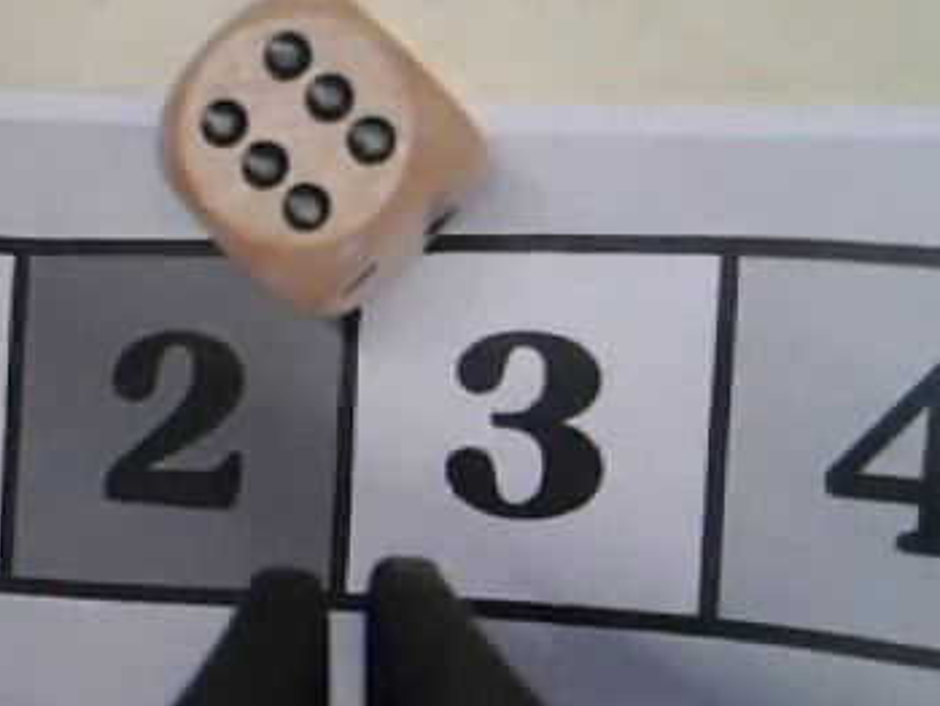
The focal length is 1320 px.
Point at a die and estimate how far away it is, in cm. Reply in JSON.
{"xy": [321, 152], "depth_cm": 14.0}
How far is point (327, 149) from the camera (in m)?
0.140
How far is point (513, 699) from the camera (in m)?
0.090
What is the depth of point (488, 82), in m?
0.167
